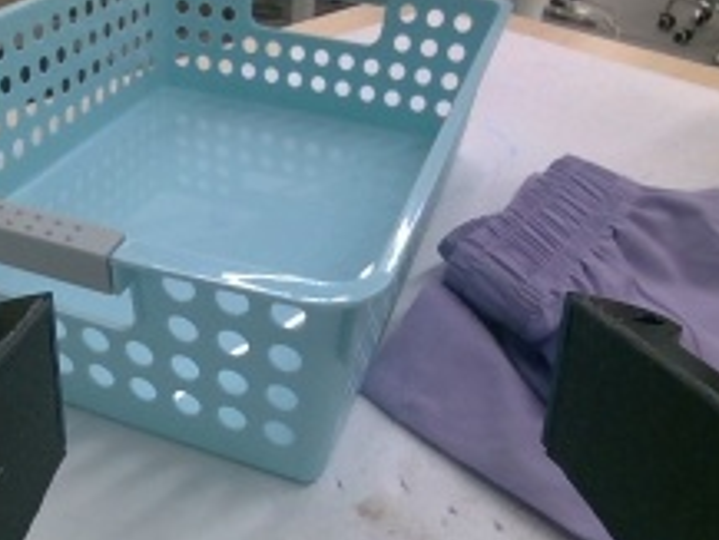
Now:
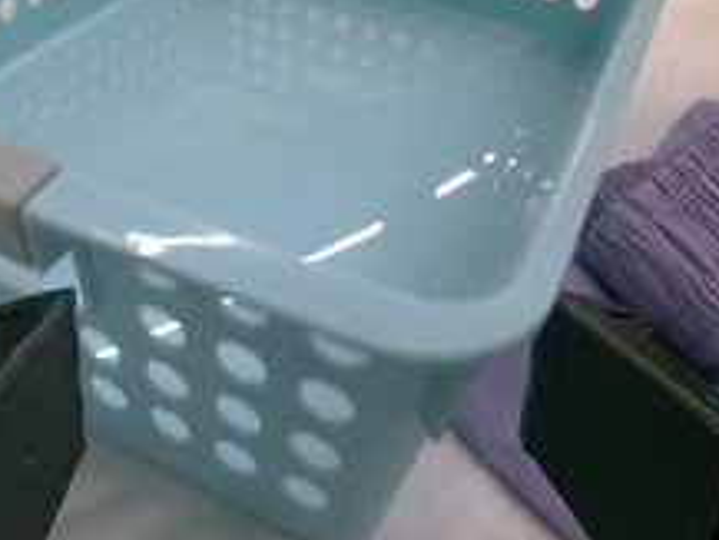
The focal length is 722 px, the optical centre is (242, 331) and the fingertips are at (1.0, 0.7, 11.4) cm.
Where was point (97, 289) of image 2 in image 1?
[142, 311]
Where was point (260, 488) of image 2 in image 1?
[249, 439]
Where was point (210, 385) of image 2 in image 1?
[213, 365]
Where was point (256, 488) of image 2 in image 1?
[247, 440]
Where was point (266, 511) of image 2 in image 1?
[255, 460]
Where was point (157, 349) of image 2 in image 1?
[178, 346]
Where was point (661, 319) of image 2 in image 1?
[498, 313]
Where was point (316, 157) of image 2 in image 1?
[258, 236]
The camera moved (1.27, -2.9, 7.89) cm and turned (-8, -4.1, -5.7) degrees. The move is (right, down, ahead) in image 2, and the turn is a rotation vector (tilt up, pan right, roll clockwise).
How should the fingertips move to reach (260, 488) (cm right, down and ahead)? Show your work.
Match in image 1: (249, 439)
Lens distortion: small
With the camera's turn undone = (249, 439) rotated by (8, 4.1, 5.7) degrees = (295, 340)
Shift in y = 340 − 488 = -148 px
Pixels from centre = 340 − 331 = 9 px
Depth = (focal length × move down − pixels from centre × move ahead) ÷ shift = (722 × (-2.9) − 9 × 7.89) ÷ (-148) = (-2093.8 − 71.01) ÷ (-148) = -2164.81 ÷ (-148) = 14.6 cm
Right of the camera = (x − centre x) × depth ÷ focal length = (260 − 242) × 14.6 ÷ 722 = 0.4 cm
Down from the camera = (y − centre y) × depth ÷ focal length = (488 − 331) × 14.6 ÷ 722 = 3.2 cm
From the fingertips = (right, down, depth) − fingertips = (0.4, 3.2, 14.6) − (1.0, 0.7, 11.4) = (-0.6, 2.5, 3.2) cm
If I closed now, would that point be between the fingertips? no
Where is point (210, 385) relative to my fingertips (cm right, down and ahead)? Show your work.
Match in image 1: (213, 365)
Lens distortion: small
With the camera's turn undone = (213, 365) rotated by (8, 4.1, 5.7) degrees = (266, 264)
Shift in y = 264 − 385 = -121 px
Pixels from centre = 264 − 331 = -67 px
Depth = (focal length × move down − pixels from centre × move ahead) ÷ shift = (722 × (-2.9) − (-67) × 7.89) ÷ (-121) = (-2093.8 − (-528.63)) ÷ (-121) = -1565.17 ÷ (-121) = 12.9 cm
Right of the camera = (x − centre x) × depth ÷ focal length = (210 − 242) × 12.9 ÷ 722 = -0.6 cm
Down from the camera = (y − centre y) × depth ÷ focal length = (385 − 331) × 12.9 ÷ 722 = 1.0 cm
From the fingertips = (right, down, depth) − fingertips = (-0.6, 1.0, 12.9) − (1.0, 0.7, 11.4) = (-1.6, 0.3, 1.5) cm
If I closed now, would that point be between the fingertips? maybe
